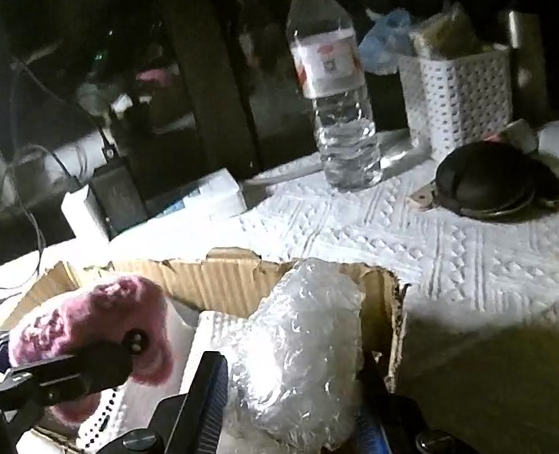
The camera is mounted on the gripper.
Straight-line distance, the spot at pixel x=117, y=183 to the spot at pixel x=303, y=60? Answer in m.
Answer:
Roughly 0.212 metres.
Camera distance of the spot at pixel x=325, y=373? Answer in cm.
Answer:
I'd estimate 9.9 centimetres.
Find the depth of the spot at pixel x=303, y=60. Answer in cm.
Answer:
About 35.1 centimetres.
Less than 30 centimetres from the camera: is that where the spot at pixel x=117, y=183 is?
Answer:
No.
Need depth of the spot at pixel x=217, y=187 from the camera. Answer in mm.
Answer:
The spot at pixel x=217, y=187 sits about 444 millimetres away.
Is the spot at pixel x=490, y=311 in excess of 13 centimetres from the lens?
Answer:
Yes.
